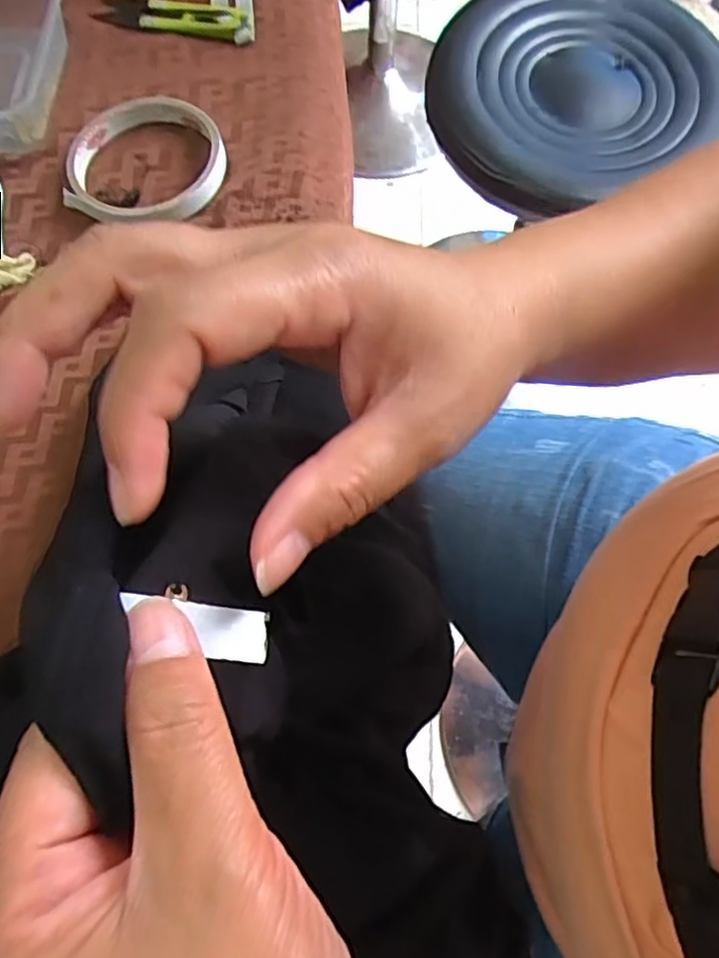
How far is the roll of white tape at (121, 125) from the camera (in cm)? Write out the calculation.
Opposite edges: (64, 162), (228, 162)
Real size ≈ 9.0 cm
Size in the image = 228 - 64 = 164 px
Focal length ≈ 650 px
Distance from the camera = focal length · real size / size in the image = 650 · 9.0 / 164 = 35.7 cm
